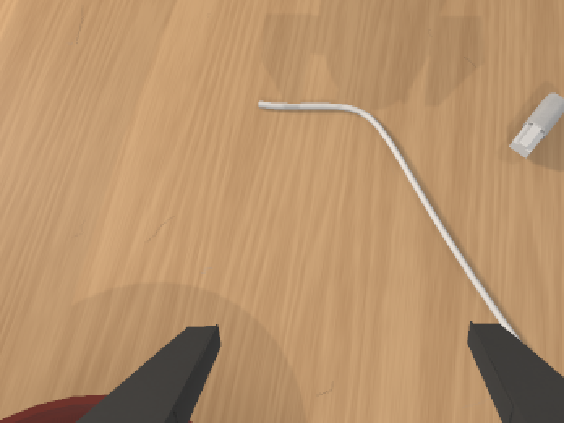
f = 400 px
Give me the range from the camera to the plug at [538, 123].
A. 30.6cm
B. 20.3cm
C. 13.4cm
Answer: B
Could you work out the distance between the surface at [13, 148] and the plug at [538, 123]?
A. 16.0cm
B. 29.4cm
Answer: B
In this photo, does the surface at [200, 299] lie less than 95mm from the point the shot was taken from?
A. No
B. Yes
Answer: A
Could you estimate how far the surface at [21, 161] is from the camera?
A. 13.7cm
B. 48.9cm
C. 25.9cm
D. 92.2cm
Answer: C
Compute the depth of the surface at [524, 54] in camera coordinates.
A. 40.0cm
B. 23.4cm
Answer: B
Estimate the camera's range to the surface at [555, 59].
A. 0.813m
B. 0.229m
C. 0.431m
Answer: B
